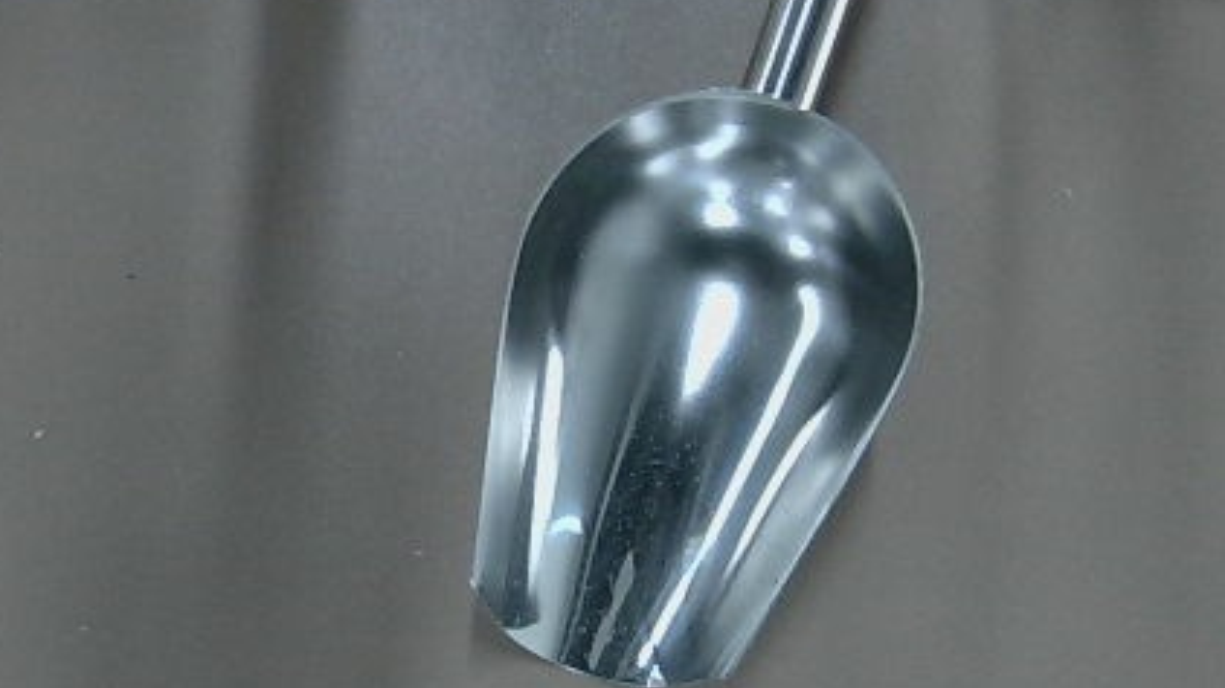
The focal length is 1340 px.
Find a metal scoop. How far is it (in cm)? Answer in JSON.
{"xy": [692, 442], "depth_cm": 33.4}
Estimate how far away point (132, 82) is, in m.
0.38
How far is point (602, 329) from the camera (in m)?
0.33
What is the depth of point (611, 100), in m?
0.37
